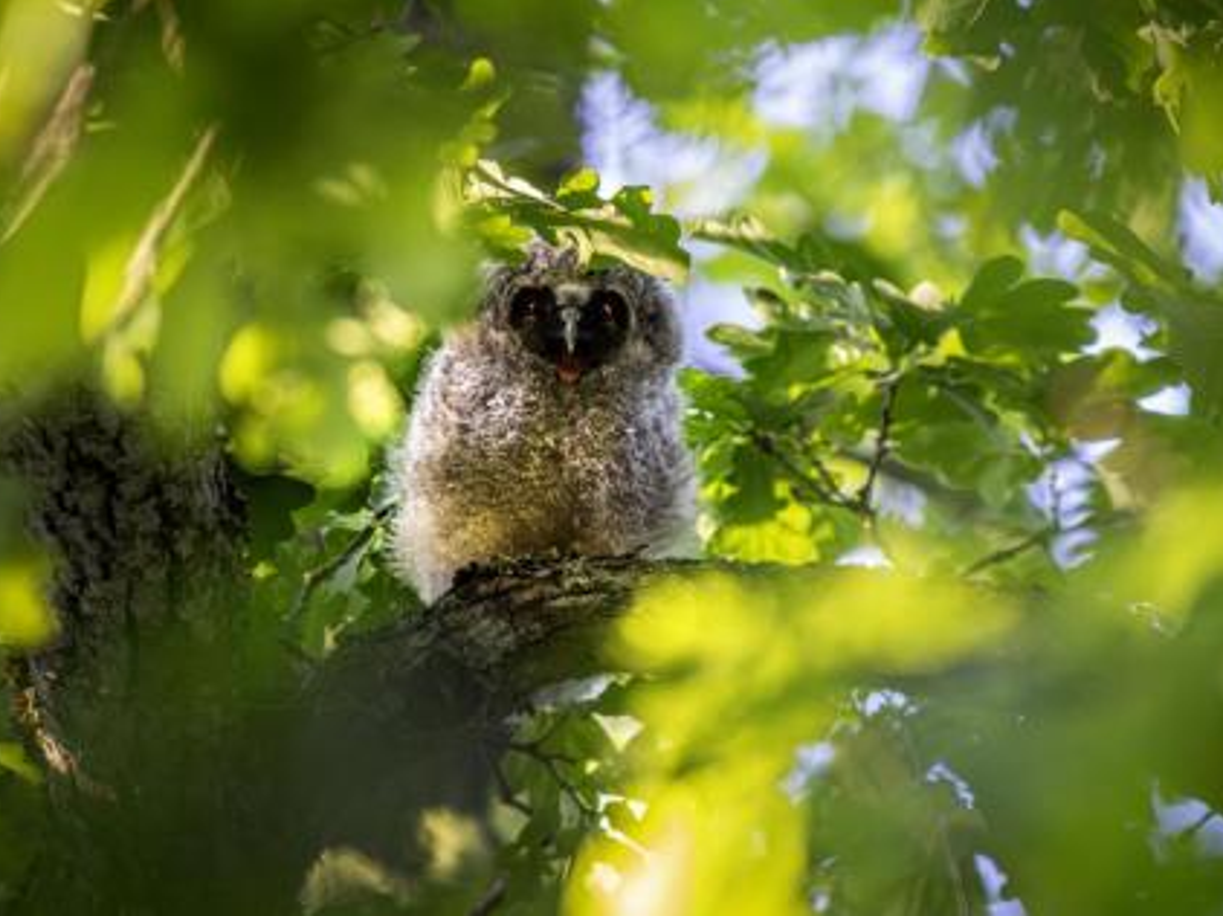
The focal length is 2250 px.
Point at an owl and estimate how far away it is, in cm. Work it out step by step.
Location: (549, 427)
Edges: (424, 598), (653, 279)
Size in pixels = √((653 - 424)² + (598 - 279)²) = 393 px
Real size ≈ 26.0 cm
Distance = focal length × real size / size in pixels = 2250 × 26.0 / 393 = 148.9 cm
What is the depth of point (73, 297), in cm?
73.7
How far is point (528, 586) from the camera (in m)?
1.234
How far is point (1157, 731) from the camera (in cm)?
71.3
